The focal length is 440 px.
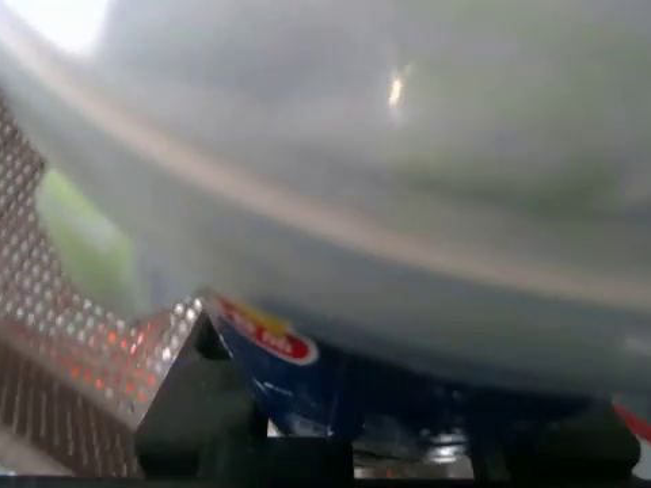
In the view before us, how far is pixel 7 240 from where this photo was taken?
363mm

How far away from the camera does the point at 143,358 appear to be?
1.107 feet

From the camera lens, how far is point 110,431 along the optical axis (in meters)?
0.30

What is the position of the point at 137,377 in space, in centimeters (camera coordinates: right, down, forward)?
(-14.1, 10.0, 33.2)

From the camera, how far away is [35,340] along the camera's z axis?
339 mm

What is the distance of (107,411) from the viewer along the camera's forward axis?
318mm

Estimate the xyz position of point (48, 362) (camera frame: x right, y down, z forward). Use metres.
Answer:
(-0.210, 0.090, 0.333)

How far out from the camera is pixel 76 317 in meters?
0.35

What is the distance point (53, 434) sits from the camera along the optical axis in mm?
272

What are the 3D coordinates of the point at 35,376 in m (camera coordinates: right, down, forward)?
(-0.208, 0.095, 0.317)

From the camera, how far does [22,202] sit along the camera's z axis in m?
0.37

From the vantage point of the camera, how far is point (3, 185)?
37.3 centimetres
